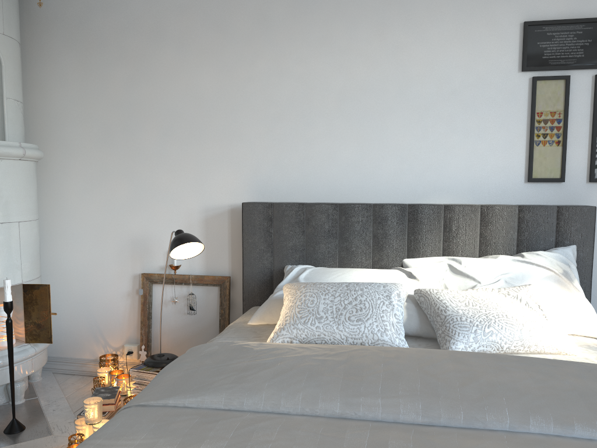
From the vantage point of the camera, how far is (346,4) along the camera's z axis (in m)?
2.63

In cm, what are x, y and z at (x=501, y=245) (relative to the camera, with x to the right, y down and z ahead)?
(95, 6, 244)

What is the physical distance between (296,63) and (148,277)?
1.44 m

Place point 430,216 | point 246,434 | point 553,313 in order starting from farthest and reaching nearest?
point 430,216 → point 553,313 → point 246,434

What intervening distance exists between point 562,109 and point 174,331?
2.35m

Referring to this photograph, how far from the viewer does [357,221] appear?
8.39 feet

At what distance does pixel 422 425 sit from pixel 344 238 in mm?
1363

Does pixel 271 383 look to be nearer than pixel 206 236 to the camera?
Yes

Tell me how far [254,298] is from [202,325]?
44 cm

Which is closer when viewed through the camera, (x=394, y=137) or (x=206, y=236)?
(x=394, y=137)

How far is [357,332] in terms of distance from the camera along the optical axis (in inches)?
73.8

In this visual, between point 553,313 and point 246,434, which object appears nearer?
point 246,434

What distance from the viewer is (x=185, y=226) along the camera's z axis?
292 cm

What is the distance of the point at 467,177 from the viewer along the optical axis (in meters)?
2.60

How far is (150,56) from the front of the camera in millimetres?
2861

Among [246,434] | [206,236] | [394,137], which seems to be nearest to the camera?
[246,434]

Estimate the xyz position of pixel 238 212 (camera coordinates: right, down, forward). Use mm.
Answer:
(-332, -118, 2847)

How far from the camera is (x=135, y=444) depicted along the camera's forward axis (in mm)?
1201

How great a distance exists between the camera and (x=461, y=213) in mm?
2459

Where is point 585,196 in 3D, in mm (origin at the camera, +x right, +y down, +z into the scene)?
(1387, -180, 2498)

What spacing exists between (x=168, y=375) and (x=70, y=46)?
2208 millimetres

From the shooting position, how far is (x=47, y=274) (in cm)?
312

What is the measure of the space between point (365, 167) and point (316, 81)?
52cm
